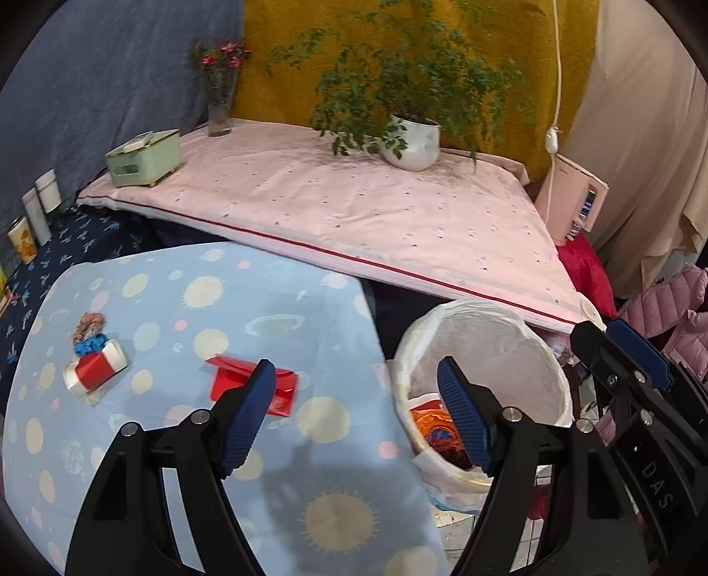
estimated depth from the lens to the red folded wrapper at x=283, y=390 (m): 0.255
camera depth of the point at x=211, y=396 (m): 0.245
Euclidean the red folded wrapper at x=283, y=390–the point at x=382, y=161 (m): 0.646
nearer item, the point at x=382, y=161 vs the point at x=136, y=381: point at x=136, y=381
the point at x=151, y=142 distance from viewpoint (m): 0.441
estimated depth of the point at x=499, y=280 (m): 0.379
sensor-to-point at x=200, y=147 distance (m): 0.725
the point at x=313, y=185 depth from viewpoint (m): 0.537
